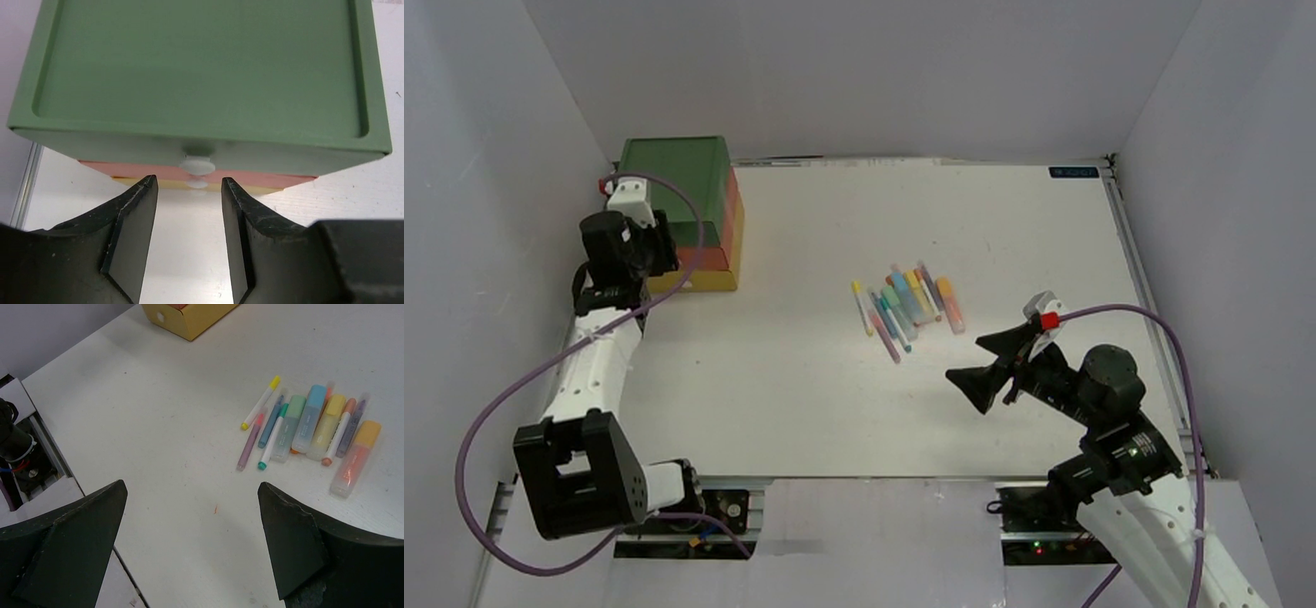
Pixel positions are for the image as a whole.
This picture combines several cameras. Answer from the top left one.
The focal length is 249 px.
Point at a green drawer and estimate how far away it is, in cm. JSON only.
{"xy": [202, 63], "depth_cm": 12.6}
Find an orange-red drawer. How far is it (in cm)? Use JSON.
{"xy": [253, 173], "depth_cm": 18.8}
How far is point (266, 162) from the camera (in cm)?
15.0
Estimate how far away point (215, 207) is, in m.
0.324
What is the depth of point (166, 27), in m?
0.131
